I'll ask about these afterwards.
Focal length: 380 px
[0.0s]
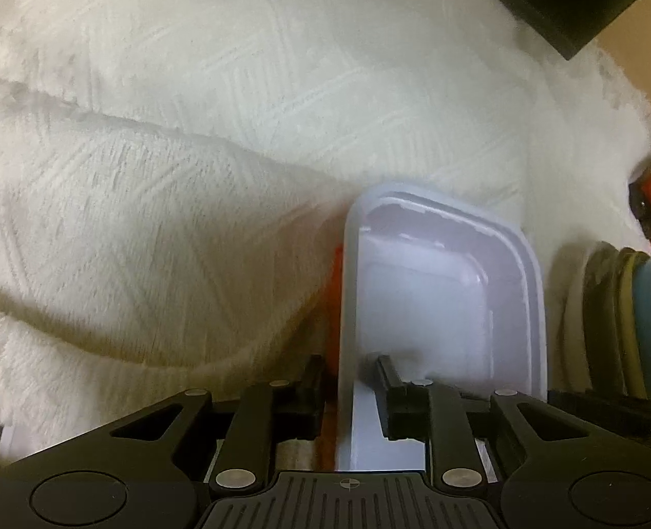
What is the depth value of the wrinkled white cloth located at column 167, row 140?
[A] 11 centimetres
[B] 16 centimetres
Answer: B
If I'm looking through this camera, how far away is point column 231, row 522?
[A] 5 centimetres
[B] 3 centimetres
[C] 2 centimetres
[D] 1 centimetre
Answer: A
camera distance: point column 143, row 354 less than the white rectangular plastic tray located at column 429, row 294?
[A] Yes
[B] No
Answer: A
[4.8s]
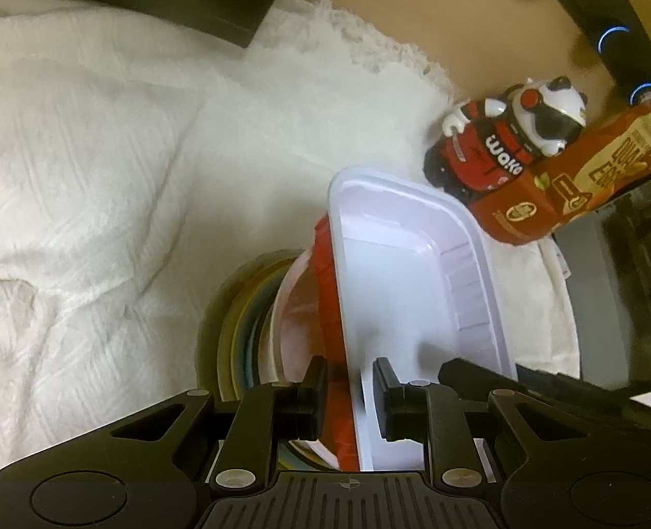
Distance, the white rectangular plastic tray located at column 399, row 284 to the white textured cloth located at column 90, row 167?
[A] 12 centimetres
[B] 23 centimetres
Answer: B
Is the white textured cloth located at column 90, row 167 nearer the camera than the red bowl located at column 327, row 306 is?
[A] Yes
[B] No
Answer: B
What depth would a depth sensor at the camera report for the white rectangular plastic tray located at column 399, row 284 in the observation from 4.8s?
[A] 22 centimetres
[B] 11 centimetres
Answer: A
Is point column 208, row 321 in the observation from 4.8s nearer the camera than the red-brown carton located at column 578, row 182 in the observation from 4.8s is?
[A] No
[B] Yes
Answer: B
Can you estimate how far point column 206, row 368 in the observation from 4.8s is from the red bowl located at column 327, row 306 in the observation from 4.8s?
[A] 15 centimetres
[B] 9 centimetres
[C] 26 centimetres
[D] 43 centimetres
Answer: A
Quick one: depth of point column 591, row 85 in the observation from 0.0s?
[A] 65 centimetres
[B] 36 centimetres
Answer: B
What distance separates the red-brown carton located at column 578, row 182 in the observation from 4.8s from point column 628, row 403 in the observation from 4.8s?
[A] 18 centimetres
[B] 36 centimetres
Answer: B
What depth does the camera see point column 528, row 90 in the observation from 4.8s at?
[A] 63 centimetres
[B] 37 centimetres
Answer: B
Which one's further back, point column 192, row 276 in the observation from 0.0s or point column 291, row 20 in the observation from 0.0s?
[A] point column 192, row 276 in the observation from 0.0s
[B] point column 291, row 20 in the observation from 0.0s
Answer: B
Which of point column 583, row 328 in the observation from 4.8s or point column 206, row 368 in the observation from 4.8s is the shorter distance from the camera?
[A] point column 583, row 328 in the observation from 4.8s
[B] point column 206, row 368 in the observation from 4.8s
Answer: B
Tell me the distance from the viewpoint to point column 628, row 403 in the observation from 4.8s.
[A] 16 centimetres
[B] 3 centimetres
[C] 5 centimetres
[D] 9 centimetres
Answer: A
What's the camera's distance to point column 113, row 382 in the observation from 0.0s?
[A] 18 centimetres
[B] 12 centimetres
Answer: B
